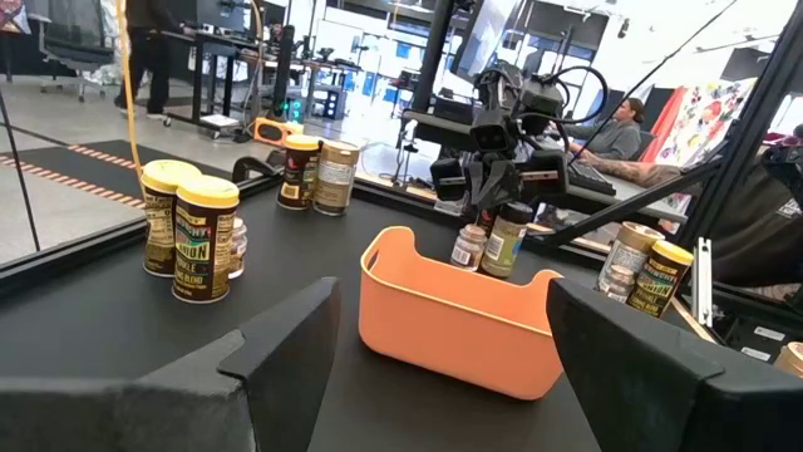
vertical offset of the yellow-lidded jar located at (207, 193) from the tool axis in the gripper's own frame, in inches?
It's 1.3 inches down.
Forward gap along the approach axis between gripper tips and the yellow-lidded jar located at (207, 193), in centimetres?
Looks like 23.5 centimetres.
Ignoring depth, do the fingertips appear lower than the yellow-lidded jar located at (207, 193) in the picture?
Yes.
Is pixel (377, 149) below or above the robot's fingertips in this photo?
In the photo, pixel (377, 149) is above the robot's fingertips.
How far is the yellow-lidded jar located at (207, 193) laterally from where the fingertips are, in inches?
Close to 7.0 inches left.
